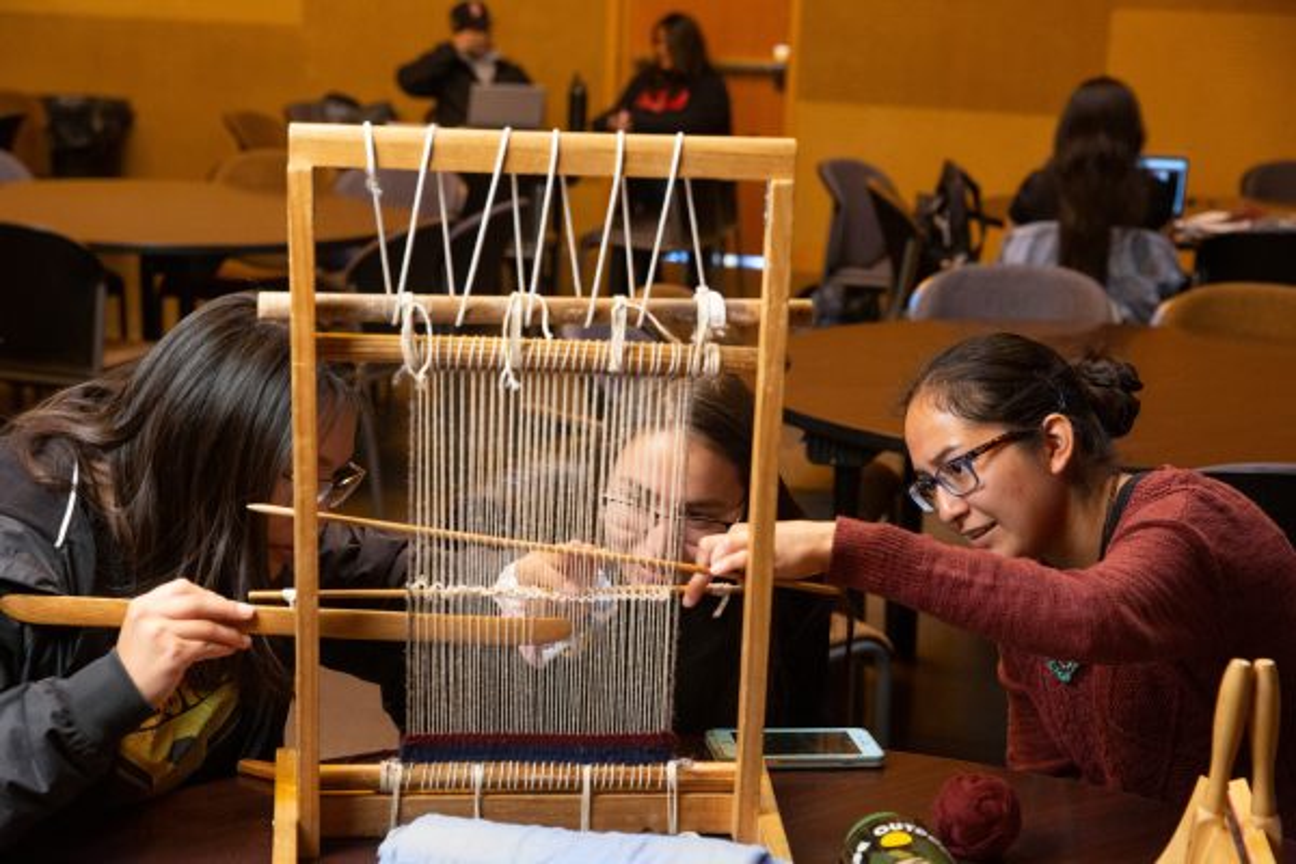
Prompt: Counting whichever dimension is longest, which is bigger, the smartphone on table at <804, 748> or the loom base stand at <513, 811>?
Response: the loom base stand

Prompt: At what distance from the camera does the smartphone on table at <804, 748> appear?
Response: About 241 centimeters from the camera.

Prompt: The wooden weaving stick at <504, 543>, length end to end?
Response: I'd put the wooden weaving stick at <504, 543> at 49 centimeters.

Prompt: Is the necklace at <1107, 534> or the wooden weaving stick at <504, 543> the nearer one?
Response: the wooden weaving stick

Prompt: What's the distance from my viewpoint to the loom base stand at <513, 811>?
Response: Close to 223 centimeters.

